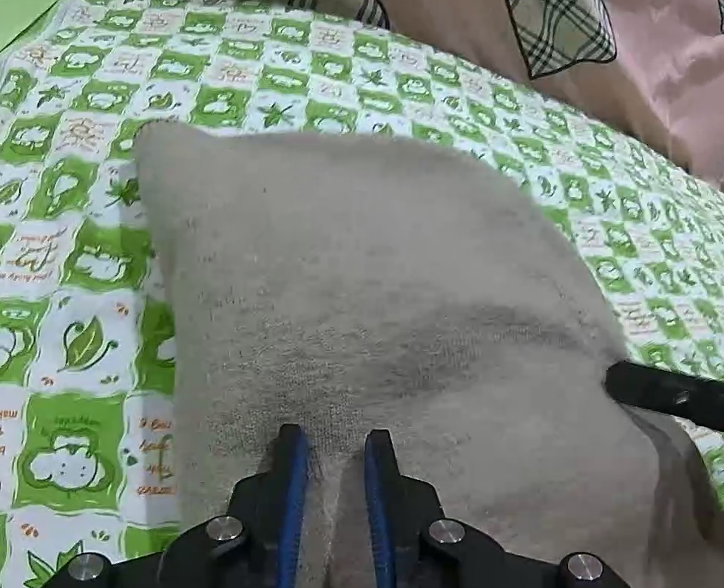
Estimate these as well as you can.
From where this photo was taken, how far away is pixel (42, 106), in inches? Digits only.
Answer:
9
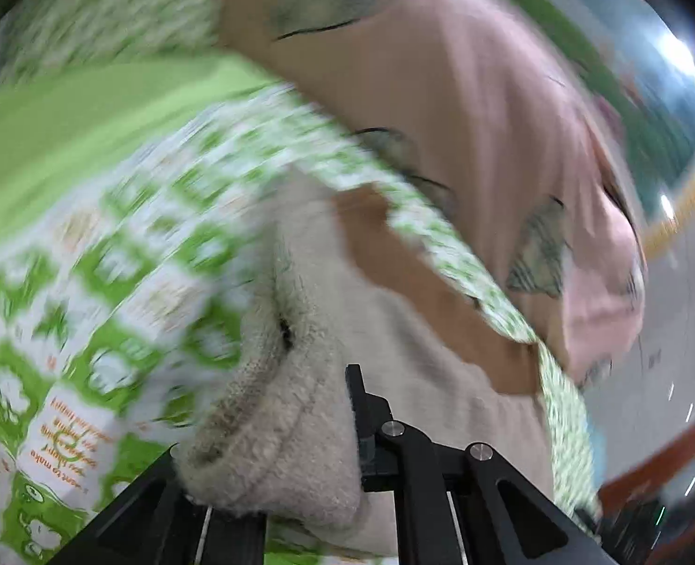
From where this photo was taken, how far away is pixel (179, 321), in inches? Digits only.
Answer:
6
